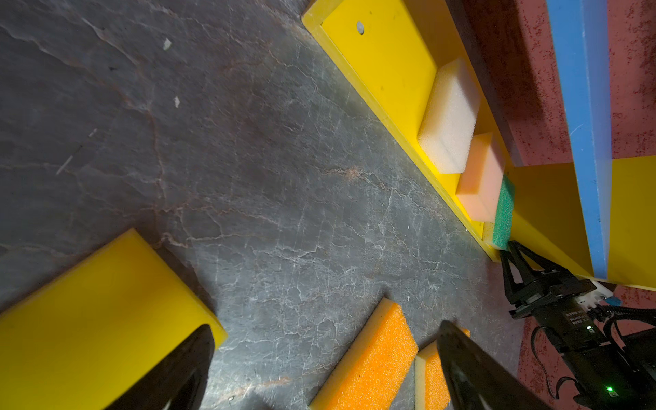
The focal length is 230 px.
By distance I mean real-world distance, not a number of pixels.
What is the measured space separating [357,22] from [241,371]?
273 millimetres

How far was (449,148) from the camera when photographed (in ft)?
0.84

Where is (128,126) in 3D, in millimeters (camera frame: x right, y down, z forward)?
(-102, -37, 119)

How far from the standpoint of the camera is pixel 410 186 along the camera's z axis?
0.28 metres

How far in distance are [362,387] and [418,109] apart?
0.878 ft

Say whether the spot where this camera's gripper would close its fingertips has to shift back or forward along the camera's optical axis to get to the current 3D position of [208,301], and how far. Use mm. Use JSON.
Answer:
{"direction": "forward", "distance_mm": 50}

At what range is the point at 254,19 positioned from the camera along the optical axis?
159 mm

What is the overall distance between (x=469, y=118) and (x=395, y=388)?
295 mm

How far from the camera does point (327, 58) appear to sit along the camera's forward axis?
198 millimetres

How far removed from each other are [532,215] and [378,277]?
0.37 meters

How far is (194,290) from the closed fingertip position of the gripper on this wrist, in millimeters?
90

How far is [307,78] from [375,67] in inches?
2.90

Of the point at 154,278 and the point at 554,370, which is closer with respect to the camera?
the point at 154,278

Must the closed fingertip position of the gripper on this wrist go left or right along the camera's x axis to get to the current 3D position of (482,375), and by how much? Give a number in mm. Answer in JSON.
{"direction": "right", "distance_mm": 47}

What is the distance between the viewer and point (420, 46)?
0.864ft

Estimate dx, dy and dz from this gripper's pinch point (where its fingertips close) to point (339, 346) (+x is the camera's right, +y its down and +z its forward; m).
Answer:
(0.013, 0.071, 0.117)

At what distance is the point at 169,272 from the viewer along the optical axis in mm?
114

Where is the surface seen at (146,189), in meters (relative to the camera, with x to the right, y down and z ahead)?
(-0.097, -0.007, 0.124)

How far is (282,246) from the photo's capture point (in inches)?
6.86

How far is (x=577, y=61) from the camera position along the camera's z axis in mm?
134

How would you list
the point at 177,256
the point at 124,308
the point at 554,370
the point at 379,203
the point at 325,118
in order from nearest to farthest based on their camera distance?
the point at 124,308
the point at 177,256
the point at 325,118
the point at 379,203
the point at 554,370

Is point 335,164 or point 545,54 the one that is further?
point 545,54

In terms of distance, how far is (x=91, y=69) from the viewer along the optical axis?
11.1 cm

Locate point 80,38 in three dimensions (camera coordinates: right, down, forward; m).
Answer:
(-0.115, -0.073, 0.108)

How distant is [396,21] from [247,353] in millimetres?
309

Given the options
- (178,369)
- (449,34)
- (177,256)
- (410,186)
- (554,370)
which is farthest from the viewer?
(554,370)

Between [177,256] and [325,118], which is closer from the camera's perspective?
[177,256]
